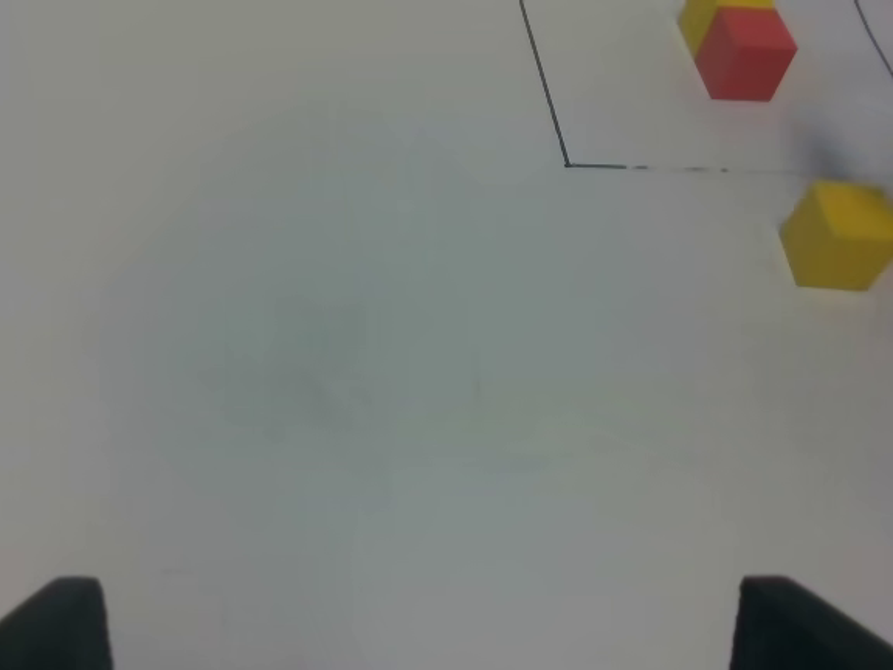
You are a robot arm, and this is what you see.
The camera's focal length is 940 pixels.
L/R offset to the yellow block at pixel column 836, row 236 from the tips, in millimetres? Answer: Around 216 millimetres right.
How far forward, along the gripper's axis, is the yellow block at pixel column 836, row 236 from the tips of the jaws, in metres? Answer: 0.365 metres more.
